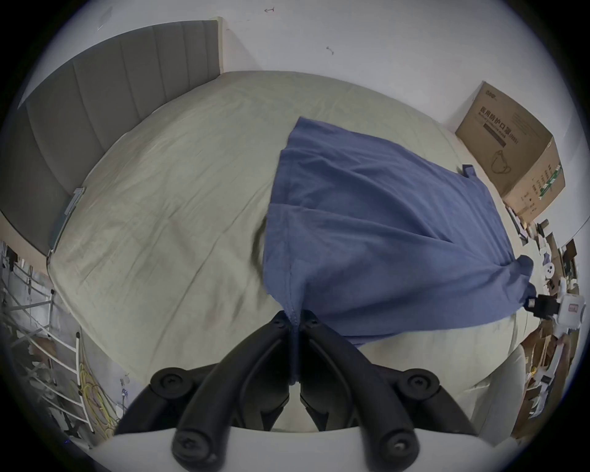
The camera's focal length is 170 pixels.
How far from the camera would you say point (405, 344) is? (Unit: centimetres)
13.9 centimetres
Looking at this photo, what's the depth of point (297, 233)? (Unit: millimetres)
174 millimetres
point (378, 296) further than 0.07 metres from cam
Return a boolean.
true
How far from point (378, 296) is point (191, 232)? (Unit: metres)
0.205 metres
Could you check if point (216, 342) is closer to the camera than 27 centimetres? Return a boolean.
true
